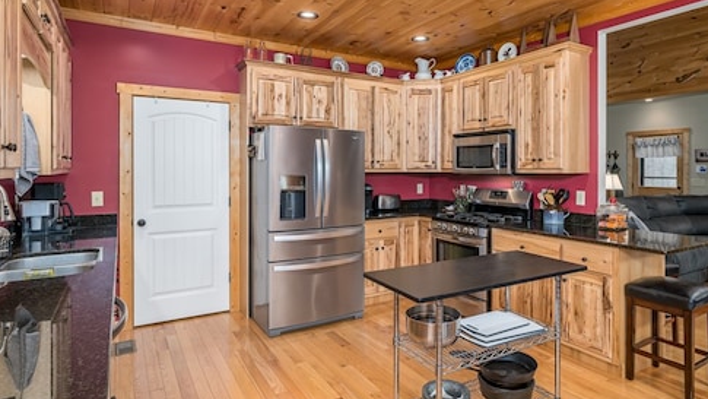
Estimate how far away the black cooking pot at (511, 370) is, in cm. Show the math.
Opposite edges: (482, 378), (537, 361)
Actual size ≈ 28.1 cm
Size in pixels = √((537 - 482)² + (378 - 361)²) = 58 px
Focal length ≈ 450 px
Depth = focal length × actual size / size in pixels = 450 × 28.1 / 58 = 218.0 cm
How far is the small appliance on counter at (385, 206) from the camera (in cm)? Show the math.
Opposite edges: (372, 203), (401, 203)
Actual size ≈ 31.7 cm
Size in pixels = 401 - 372 = 29 px
Depth = focal length × actual size / size in pixels = 450 × 31.7 / 29 = 491.9 cm
